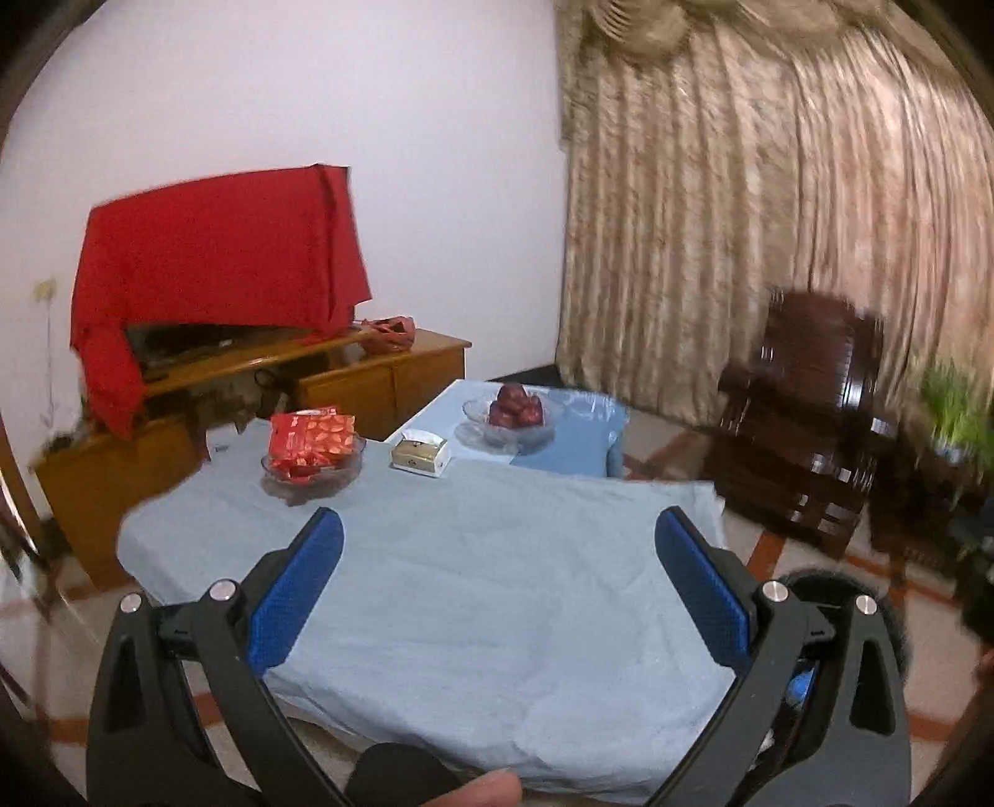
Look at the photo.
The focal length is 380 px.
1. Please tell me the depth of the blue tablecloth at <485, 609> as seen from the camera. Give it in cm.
51.5 centimetres
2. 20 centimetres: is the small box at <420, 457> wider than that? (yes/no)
no
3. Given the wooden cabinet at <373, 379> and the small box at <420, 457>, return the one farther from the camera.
the wooden cabinet
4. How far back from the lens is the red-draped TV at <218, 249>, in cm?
102.5 centimetres
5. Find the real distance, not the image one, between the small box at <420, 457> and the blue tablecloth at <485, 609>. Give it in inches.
16.3 inches
